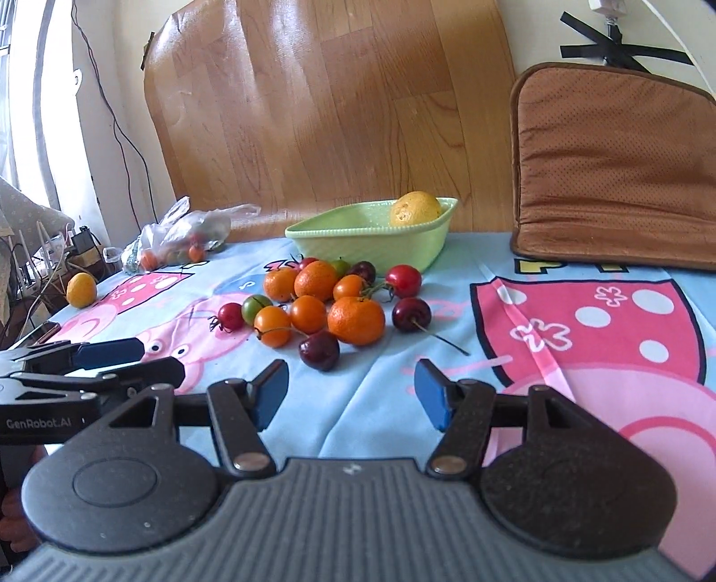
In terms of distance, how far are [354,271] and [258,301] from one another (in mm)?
89

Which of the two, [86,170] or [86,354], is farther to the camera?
[86,170]

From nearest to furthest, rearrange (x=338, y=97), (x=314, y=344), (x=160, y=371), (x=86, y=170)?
(x=160, y=371)
(x=314, y=344)
(x=338, y=97)
(x=86, y=170)

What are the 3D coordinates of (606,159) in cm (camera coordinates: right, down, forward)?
(33.1, -16.8, 31.4)

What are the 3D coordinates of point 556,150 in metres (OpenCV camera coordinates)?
(0.266, -0.179, 0.346)

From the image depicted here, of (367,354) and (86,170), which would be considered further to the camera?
(86,170)

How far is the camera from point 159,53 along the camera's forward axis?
0.53 metres

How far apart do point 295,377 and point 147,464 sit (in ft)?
0.54

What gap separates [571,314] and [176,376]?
26.2 centimetres

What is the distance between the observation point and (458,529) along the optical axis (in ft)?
0.13

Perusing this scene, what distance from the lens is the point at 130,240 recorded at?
0.76m

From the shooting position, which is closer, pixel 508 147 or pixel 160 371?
pixel 160 371

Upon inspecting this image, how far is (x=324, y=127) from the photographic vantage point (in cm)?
48.4

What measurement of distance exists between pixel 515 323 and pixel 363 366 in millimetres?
109

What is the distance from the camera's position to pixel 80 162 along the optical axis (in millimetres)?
623

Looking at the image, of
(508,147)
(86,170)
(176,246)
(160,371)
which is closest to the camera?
(160,371)

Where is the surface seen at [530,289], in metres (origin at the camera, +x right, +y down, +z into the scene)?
(0.149, 0.001, 0.248)

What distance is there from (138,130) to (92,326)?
595 mm

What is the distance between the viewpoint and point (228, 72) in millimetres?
500

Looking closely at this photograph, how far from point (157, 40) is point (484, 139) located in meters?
0.75

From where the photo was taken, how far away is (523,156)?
1.233 ft

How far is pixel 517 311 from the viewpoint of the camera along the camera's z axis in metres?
0.22

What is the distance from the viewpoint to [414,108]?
1.361ft
